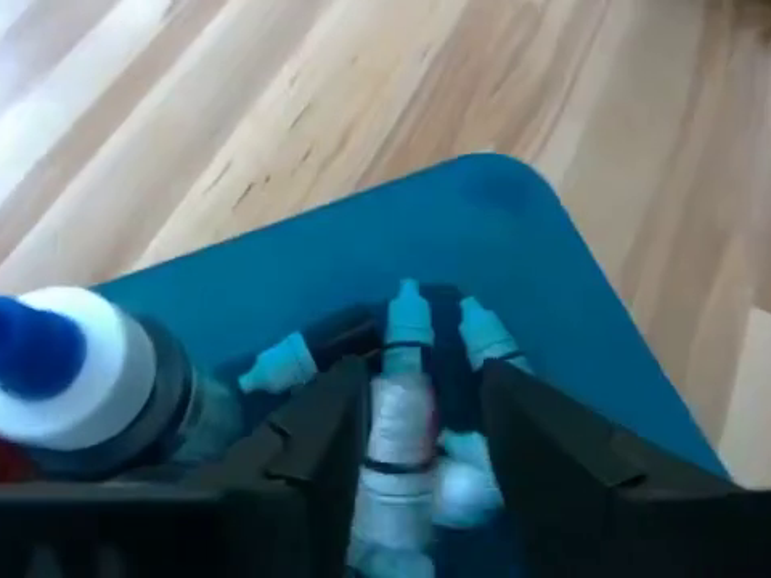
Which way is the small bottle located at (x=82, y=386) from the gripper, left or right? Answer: It's left for the small bottle located at (x=82, y=386).
